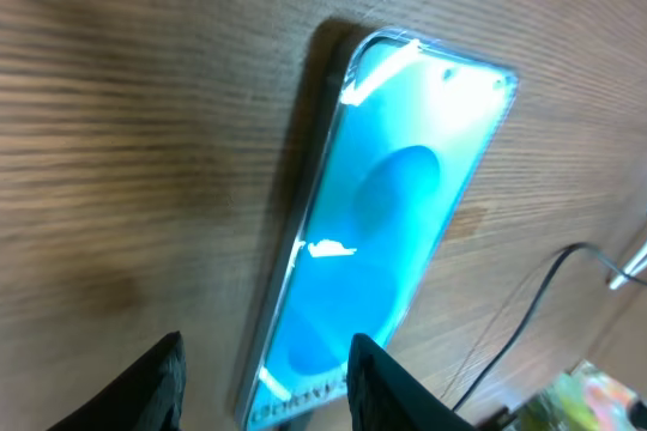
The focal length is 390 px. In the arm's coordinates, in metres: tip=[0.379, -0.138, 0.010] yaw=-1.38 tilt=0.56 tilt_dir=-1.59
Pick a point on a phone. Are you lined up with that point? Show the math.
Phone: pixel (422, 97)
Going straight down, the gripper lands at: (224, 291)
Offset right in the image ≈ 0.058 m
Offset up in the image ≈ 0.050 m
Image right, in the arm's axes = (cos(yaw), sin(yaw)) = (cos(-1.38), sin(-1.38)) = (0.190, -0.982)
Image up, in the arm's axes = (-sin(yaw), cos(yaw)) = (0.982, 0.190)
Move = offset right × image right + offset up × image up = 0.058 × (0.190, -0.982) + 0.050 × (0.982, 0.190) = (0.060, -0.047) m
New position = tip + move = (0.379, -0.138) + (0.060, -0.047) = (0.439, -0.185) m
Distance to move = √(0.060² + (-0.047)²) = 0.076 m
Lined up (within 0.02 m)? 0.076 ≥ 0.02, so no
